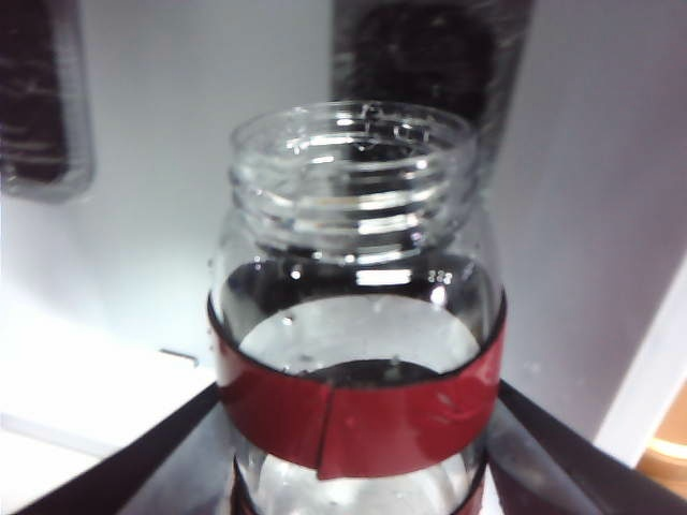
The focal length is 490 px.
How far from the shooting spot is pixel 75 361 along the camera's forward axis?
0.834 feet

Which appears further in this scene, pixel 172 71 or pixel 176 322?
pixel 176 322

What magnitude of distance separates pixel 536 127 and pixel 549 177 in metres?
0.014

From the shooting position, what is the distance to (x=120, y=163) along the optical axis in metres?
0.169

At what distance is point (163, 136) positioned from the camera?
157 mm

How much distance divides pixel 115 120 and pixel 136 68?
0.021m

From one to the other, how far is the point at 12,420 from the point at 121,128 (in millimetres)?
166

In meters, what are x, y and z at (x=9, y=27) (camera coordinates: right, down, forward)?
(-0.088, -0.059, 0.125)

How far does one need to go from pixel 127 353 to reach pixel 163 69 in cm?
16.8

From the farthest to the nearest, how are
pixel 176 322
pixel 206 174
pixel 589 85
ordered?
pixel 176 322
pixel 206 174
pixel 589 85

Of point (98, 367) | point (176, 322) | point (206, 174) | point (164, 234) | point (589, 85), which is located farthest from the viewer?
point (98, 367)

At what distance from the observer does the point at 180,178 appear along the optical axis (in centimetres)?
16.8

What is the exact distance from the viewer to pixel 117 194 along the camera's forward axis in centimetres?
18.1

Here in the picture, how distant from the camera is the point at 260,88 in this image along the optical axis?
5.23 inches

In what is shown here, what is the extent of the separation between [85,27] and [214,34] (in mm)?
39

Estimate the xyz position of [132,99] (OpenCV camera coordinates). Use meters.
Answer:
(-0.066, -0.048, 0.149)

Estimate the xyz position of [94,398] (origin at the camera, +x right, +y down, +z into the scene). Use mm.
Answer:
(-127, 71, 245)

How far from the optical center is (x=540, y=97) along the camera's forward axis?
11.5cm

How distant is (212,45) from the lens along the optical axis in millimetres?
131

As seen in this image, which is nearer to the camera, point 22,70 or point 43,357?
point 22,70

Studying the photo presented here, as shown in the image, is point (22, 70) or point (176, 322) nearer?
point (22, 70)

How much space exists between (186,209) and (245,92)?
0.199 feet

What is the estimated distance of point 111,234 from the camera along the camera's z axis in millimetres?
203
